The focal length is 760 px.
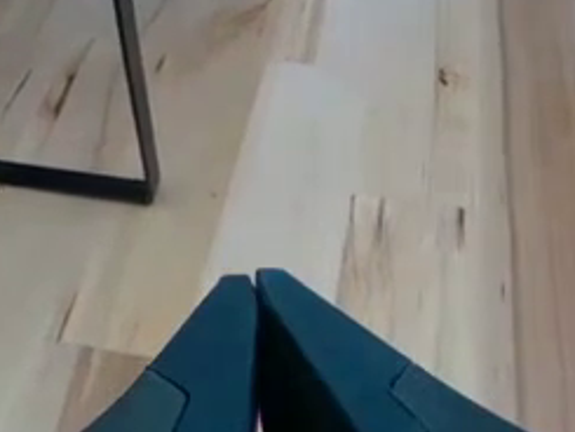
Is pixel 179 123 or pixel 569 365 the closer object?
pixel 569 365

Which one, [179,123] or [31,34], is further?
[31,34]

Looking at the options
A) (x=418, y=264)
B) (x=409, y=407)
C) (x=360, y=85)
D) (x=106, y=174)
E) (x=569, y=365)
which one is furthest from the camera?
(x=360, y=85)

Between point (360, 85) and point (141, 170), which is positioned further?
point (360, 85)

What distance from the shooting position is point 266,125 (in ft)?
0.979

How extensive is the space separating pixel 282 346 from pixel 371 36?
26.8cm

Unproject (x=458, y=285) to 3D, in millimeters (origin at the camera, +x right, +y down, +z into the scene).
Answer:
(53, 21, 253)

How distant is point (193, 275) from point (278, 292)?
156 millimetres

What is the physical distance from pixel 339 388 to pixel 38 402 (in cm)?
17.2

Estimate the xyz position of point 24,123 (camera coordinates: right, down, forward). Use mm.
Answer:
(-107, -38, 297)

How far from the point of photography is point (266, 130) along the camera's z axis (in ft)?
0.972

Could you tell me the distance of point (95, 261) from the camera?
0.832ft

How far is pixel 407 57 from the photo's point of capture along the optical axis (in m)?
0.327

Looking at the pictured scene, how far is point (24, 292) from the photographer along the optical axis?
24.5cm

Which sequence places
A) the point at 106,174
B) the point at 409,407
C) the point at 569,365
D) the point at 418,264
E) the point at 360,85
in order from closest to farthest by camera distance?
the point at 409,407
the point at 569,365
the point at 418,264
the point at 106,174
the point at 360,85

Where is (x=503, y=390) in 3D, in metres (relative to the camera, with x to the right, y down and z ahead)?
(0.060, 0.049, 0.230)

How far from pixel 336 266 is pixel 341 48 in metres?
0.116

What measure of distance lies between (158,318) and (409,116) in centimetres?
12.9

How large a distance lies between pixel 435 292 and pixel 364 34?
13.5cm

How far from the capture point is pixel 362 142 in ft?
0.963

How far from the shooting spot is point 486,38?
13.22 inches

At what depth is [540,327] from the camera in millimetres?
244

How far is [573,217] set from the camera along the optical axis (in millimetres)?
272
